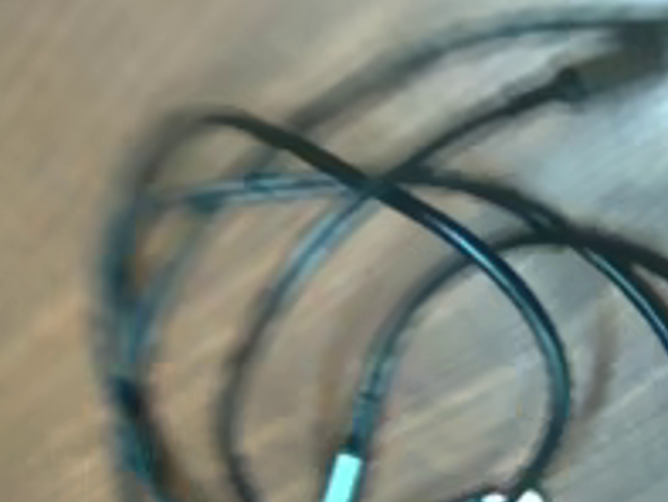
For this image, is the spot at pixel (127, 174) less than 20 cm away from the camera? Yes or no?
no
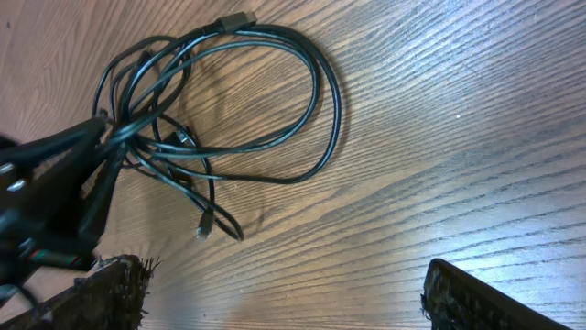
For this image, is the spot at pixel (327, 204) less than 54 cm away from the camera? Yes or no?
yes
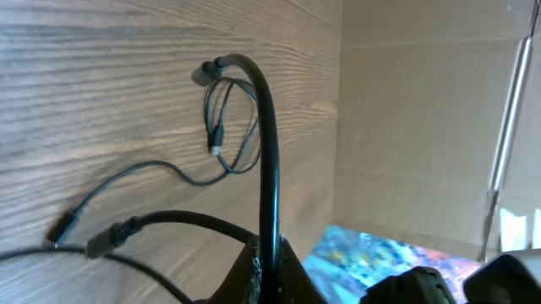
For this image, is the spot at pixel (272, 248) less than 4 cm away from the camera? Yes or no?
no
